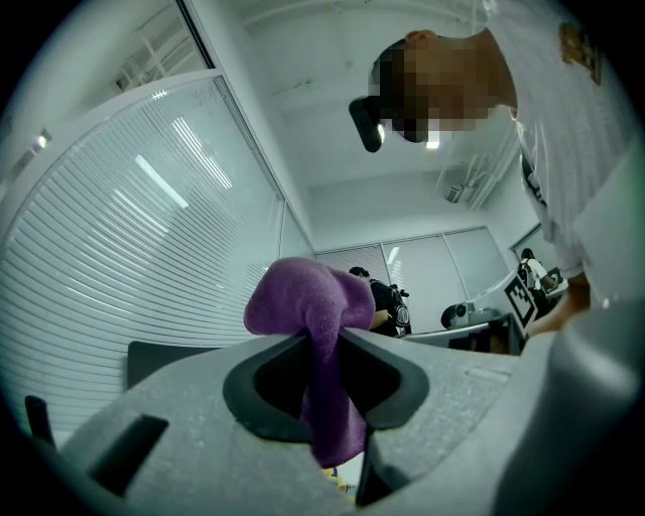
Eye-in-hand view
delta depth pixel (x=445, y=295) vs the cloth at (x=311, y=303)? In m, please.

approx. 1.90 m

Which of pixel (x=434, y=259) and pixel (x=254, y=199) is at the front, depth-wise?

pixel (x=254, y=199)

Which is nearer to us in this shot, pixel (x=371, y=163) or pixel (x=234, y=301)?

pixel (x=234, y=301)

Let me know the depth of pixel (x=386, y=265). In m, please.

approx. 2.37 m

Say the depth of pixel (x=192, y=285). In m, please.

approx. 0.45 m

